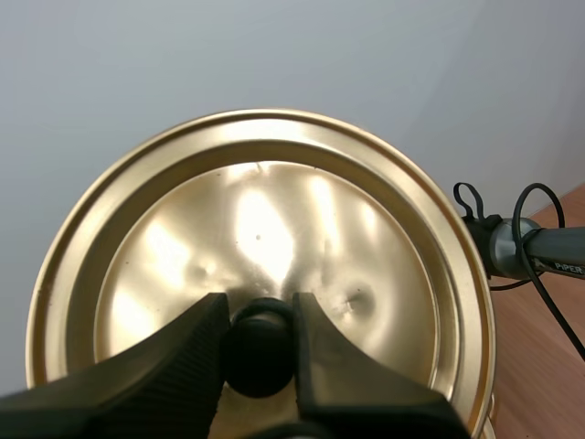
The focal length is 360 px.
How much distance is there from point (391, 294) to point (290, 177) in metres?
0.06

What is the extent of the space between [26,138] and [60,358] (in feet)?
0.93

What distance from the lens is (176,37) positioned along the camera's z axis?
1.099 ft

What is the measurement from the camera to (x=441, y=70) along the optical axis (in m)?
0.46

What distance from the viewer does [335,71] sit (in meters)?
0.41

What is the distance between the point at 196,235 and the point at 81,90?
0.888 feet

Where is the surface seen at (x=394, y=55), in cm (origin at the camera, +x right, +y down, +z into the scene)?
(11.5, -19.8, 42.8)

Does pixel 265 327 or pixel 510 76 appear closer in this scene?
pixel 265 327

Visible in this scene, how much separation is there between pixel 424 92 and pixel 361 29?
0.13 meters

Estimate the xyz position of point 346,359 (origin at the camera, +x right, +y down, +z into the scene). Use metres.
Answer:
(0.010, 0.029, 0.073)

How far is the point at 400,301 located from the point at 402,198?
1.66 inches

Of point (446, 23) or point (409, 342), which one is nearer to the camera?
point (409, 342)

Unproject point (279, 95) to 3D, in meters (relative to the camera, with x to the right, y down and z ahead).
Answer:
(-0.022, -0.138, 0.397)

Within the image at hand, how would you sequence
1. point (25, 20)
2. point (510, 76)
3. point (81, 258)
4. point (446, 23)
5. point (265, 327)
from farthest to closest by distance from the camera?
point (510, 76) → point (446, 23) → point (25, 20) → point (81, 258) → point (265, 327)

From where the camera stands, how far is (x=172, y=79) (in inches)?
13.76

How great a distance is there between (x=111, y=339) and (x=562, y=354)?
0.58 meters

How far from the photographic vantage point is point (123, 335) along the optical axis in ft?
0.47

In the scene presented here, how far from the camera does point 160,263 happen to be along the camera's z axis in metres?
0.14

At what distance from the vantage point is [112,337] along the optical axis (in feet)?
0.47

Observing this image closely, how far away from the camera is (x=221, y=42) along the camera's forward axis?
351mm

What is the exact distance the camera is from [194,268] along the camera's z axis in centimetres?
14.5

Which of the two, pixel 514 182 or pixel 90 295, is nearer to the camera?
pixel 90 295

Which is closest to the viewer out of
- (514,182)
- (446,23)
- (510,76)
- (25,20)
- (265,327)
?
(265,327)
